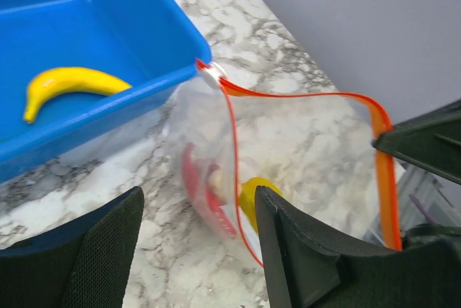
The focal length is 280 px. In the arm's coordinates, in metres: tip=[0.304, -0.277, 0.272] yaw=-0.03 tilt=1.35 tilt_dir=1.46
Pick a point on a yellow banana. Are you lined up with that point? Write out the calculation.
Yellow banana: pixel (59, 80)
Spot straight below the gripper: (134, 252)
Offset right in the picture ~ -0.130 m
Offset up in the picture ~ 0.210 m
Picture right, in the arm's axes = (cos(yaw), sin(yaw)) = (cos(-0.03), sin(-0.03)) = (1.000, -0.030)
Picture up, in the arm's axes = (-sin(yaw), cos(yaw)) = (0.030, 1.000)
Move = offset right * picture right + offset up * picture up = -0.130 * (1.000, -0.030) + 0.210 * (0.030, 1.000) = (-0.124, 0.214) m
Target = tip + move = (0.304, -0.277) + (-0.124, 0.214) = (0.180, -0.063) m
Length of the move = sqrt((-0.124)**2 + 0.214**2) = 0.247 m
Lined up (within 0.02 m)? 0.247 >= 0.02, so no
